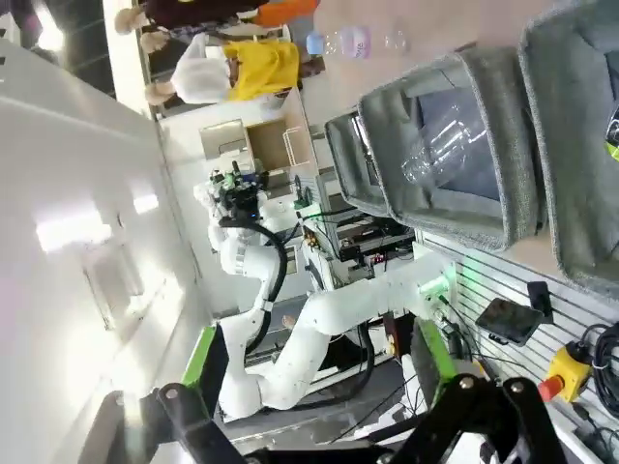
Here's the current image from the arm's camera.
The distance from the camera to pixel <469, 337> is 0.83 meters.
Seen from the camera, pixel <95, 47> lies at a depth of 4.12 meters.
In this image, the depth of pixel <102, 305> is roughly 2.33 meters.
Of pixel <135, 316> and pixel <112, 315>, the shallower in depth is pixel <112, 315>.
The image puts pixel <162, 94> at a depth of 2.03 meters.
